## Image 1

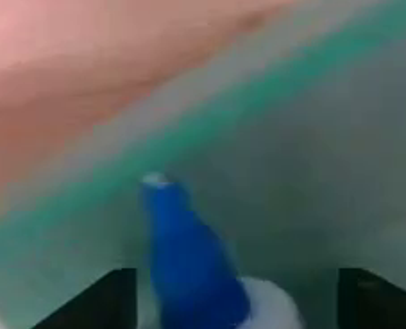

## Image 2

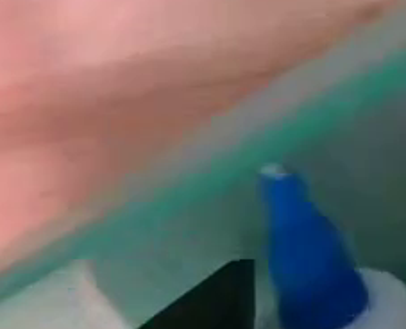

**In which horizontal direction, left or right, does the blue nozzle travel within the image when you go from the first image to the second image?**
right

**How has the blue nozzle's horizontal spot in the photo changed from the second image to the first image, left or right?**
left

